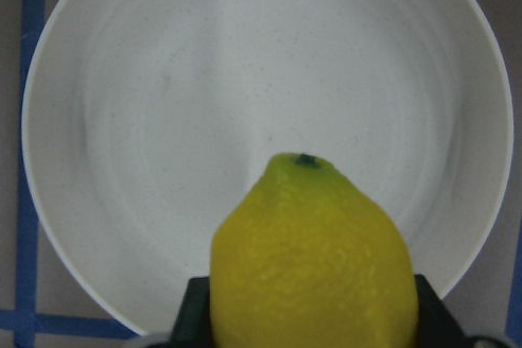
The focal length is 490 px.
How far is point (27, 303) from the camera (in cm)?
23.4
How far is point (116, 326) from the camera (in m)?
0.24
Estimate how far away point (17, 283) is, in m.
0.23
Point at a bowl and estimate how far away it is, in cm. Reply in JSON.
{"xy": [259, 22], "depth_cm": 21.5}
